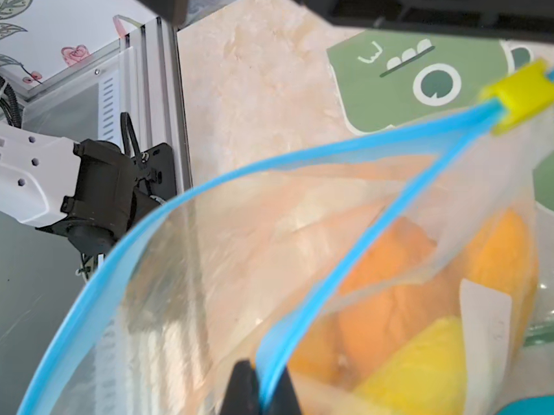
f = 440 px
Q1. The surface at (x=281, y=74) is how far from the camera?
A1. 50.1 cm

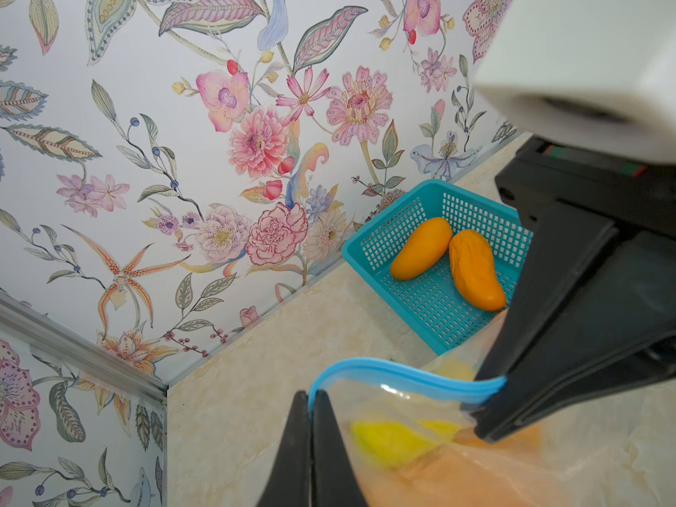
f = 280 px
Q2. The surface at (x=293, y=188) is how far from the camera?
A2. 58.7 cm

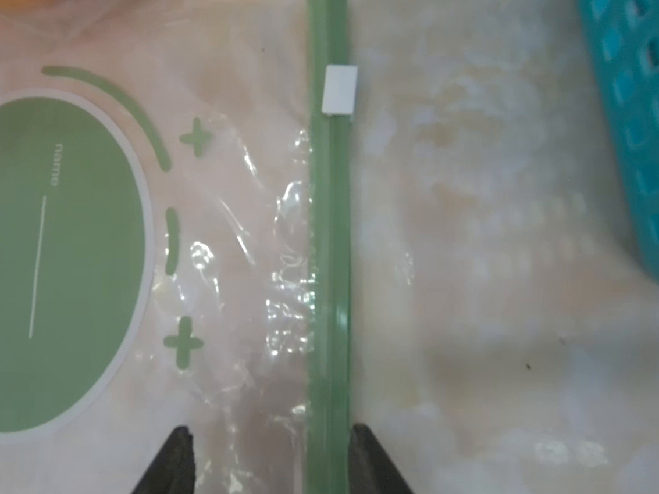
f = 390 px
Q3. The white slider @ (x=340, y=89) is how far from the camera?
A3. 11.9 cm

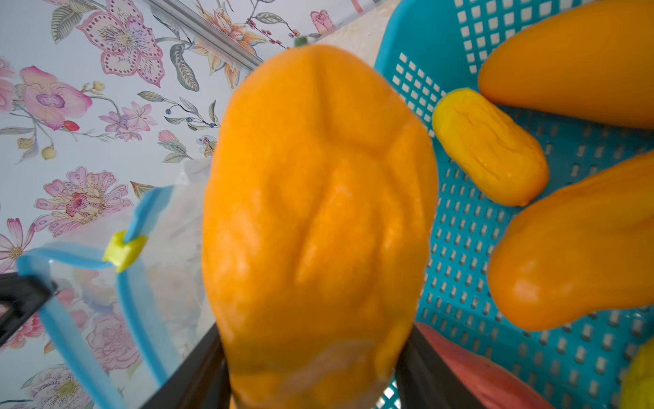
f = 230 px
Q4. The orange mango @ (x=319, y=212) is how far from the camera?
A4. 5.9 cm

